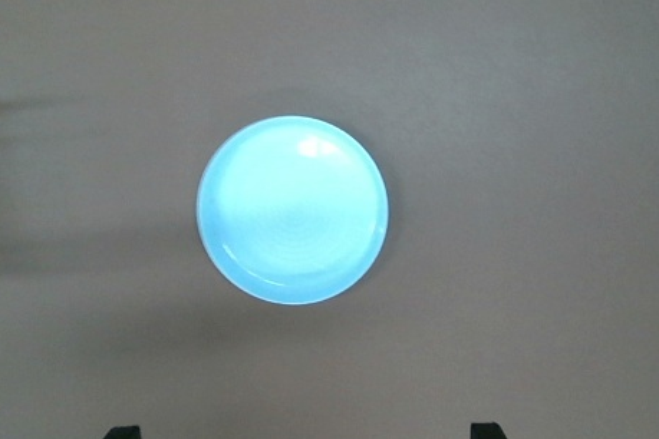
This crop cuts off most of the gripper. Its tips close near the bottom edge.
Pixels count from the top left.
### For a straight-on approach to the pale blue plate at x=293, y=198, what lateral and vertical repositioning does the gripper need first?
3.6 cm left and 4.5 cm up.

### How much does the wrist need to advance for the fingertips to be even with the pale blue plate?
Looks like 40.0 cm.

